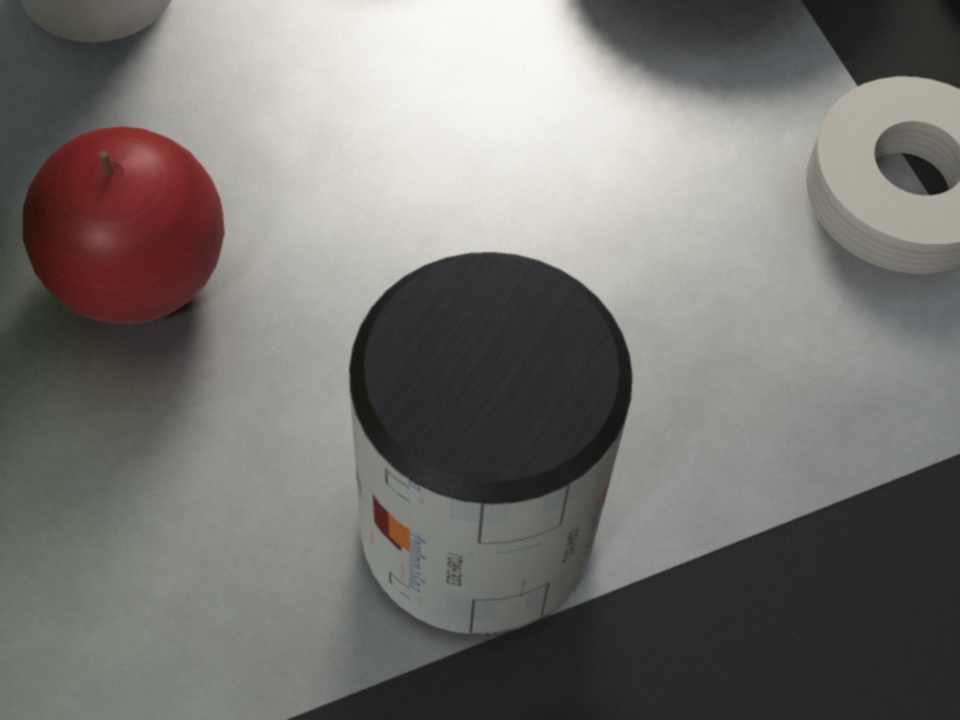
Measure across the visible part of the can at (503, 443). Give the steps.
Physical span: about 7.0 cm
Edges: (354, 443), (619, 443)
Span in the image = 619 - 354 = 265 px
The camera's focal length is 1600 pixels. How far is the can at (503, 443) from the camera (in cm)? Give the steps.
Distance from the camera = focal length * physical span / span in the image = 1600 * 7.0 / 265 = 42.3 cm
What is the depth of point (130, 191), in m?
0.50
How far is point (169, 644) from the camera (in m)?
0.49
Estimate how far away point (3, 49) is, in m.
0.59
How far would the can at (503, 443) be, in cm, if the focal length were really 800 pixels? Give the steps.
Distance from the camera = focal length * physical span / span in the image = 800 * 7.0 / 265 = 21.1 cm
